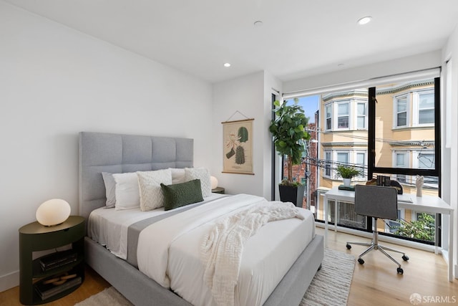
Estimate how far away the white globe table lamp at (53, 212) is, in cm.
192.9
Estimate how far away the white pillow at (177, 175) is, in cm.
294.1
